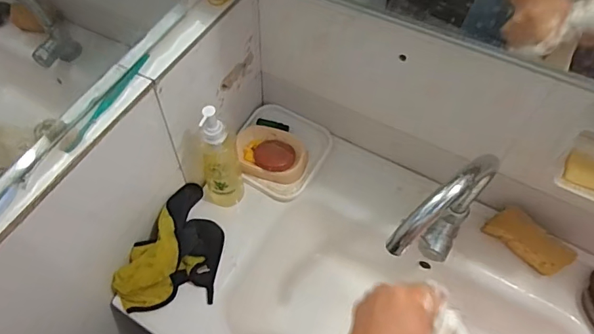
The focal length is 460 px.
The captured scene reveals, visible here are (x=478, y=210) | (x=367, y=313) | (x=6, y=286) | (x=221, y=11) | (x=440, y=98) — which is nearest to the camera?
(x=367, y=313)

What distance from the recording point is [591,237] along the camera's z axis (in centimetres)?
78.5

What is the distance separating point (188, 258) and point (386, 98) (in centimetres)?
42.4

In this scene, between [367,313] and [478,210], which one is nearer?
[367,313]

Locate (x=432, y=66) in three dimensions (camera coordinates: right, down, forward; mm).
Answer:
(201, -151, 704)

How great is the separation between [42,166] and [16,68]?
0.659 metres

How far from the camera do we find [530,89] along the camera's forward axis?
626mm

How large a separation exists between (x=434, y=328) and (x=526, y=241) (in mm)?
388

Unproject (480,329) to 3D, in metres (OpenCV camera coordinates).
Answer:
(0.295, 0.264, 0.778)

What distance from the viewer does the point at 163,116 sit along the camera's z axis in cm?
61.3

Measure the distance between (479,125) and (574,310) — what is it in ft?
1.007

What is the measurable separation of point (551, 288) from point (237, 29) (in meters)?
0.622

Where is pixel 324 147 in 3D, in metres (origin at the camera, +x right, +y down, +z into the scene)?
(0.048, -0.037, 0.842)

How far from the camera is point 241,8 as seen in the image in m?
0.666

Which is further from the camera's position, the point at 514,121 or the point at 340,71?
the point at 340,71

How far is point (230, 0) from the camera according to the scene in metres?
0.642

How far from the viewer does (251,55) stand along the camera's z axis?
76.9 cm

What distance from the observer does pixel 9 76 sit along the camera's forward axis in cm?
98.8

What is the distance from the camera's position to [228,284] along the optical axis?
74.6 cm

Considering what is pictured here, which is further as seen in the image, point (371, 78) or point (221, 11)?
point (371, 78)

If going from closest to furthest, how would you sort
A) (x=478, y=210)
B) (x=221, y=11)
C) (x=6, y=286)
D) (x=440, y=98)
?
(x=6, y=286) < (x=221, y=11) < (x=440, y=98) < (x=478, y=210)

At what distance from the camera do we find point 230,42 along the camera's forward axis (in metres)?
0.683

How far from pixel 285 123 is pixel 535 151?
40.9 cm
